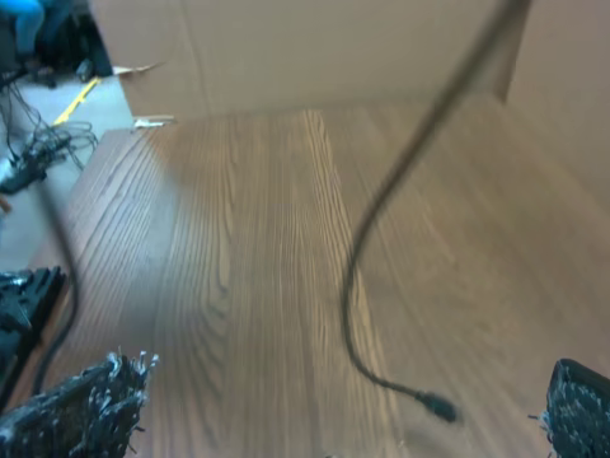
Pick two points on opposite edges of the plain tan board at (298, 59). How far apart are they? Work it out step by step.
True size ≈ 66.0 cm
Edges: (111, 59), (456, 59)
Apparent size = 456 - 111 = 345 px
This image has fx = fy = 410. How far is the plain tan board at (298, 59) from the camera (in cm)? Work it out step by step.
Distance = focal length × true size / apparent size = 410 × 66.0 / 345 = 78.4 cm
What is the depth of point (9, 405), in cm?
39.0
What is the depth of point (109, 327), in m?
0.456
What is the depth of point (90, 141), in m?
2.422
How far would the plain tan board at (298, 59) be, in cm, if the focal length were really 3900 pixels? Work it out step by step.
Distance = focal length × true size / apparent size = 3900 × 66.0 / 345 = 746.1 cm
